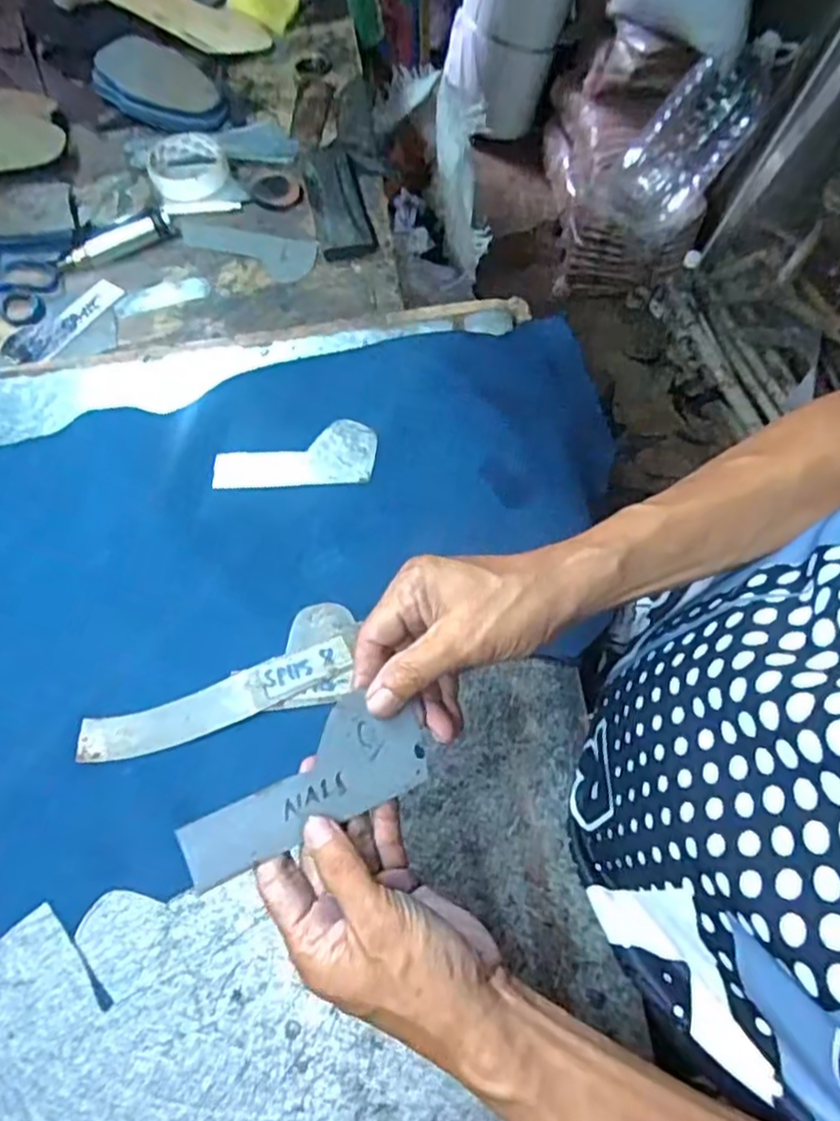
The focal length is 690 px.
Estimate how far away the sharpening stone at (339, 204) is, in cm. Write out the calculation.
Edges: (321, 148), (354, 259)
True size ≈ 12.3 cm
Apparent size = √((354 - 321)² + (259 - 148)²) = 116 px
Depth = focal length × true size / apparent size = 690 × 12.3 / 116 = 73.2 cm
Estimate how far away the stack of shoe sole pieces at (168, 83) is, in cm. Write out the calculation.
Edges: (94, 58), (228, 118)
True size ≈ 17.7 cm
Apparent size = √((228 - 94)² + (118 - 58)²) = 147 px
Depth = focal length × true size / apparent size = 690 × 17.7 / 147 = 83.1 cm
